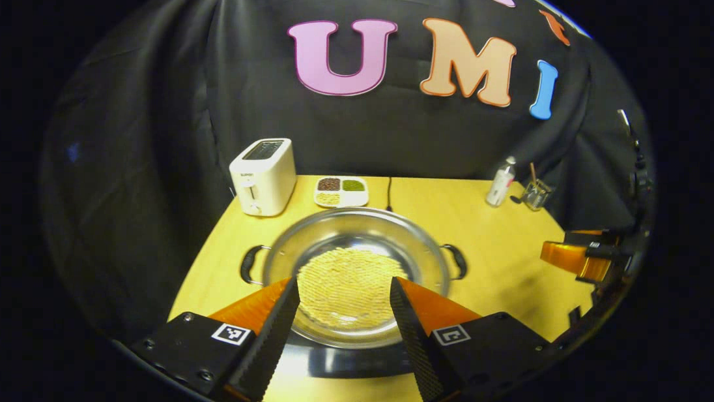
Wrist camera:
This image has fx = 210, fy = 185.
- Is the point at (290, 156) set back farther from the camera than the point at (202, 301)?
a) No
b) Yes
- b
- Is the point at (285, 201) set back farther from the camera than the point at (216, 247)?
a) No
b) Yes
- b
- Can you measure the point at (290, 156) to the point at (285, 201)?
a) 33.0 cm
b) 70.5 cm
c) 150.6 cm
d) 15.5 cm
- d
